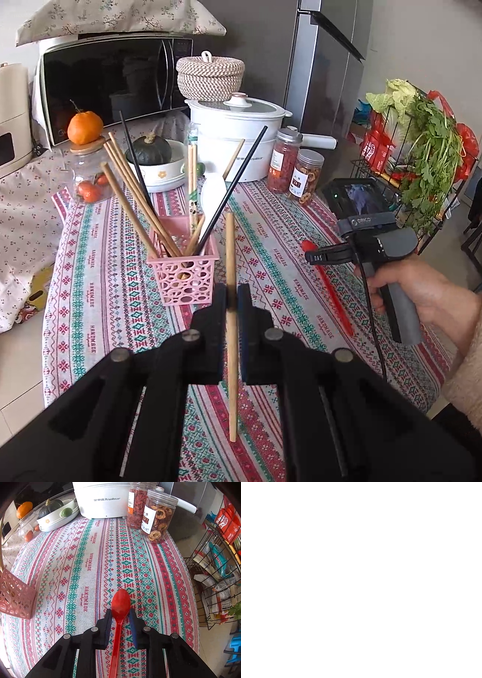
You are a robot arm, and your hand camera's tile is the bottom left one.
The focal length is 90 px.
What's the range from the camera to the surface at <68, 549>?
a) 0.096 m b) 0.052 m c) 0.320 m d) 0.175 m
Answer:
d) 0.175 m
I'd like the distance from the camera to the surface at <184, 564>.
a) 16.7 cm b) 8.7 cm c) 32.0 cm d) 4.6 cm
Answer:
a) 16.7 cm
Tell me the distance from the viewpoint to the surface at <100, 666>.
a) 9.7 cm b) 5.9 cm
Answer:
a) 9.7 cm
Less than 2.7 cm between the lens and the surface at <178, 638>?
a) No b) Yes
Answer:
a) No
